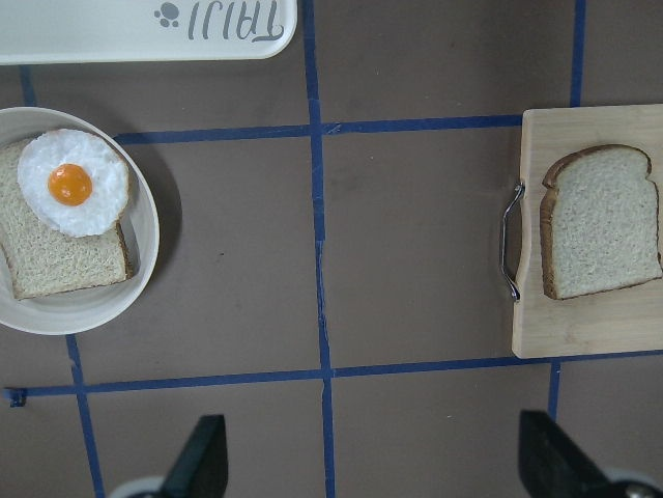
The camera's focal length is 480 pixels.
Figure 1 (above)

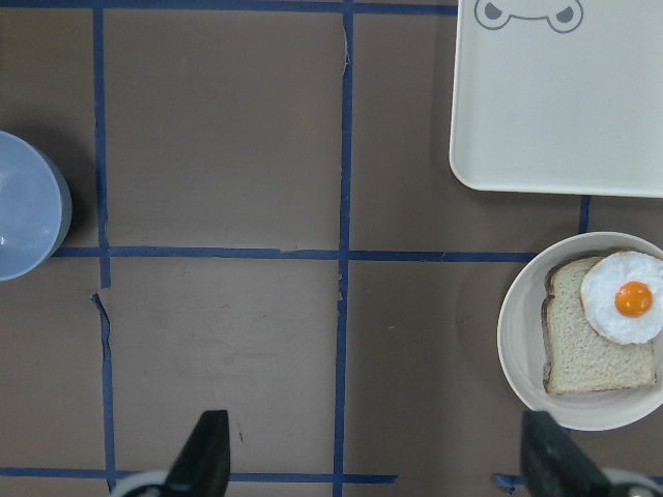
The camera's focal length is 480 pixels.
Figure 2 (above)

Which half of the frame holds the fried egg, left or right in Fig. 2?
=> right
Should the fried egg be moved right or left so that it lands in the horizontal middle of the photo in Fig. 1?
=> right
